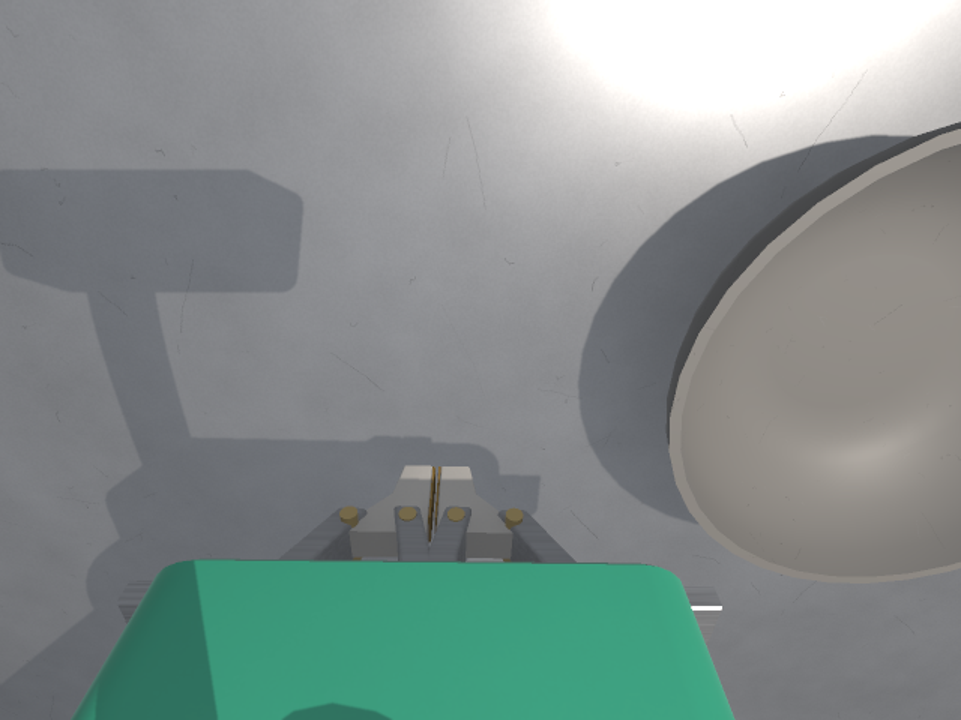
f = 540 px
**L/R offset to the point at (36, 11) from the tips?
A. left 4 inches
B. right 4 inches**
A

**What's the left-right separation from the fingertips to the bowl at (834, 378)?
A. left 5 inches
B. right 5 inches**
B

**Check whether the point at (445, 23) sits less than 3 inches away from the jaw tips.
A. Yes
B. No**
B

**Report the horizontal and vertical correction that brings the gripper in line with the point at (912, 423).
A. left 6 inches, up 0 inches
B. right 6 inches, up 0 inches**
B

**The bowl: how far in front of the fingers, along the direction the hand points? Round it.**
1 inch.

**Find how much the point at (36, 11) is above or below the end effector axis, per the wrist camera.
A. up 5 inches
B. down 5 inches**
A

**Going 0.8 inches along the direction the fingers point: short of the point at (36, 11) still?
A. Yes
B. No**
A

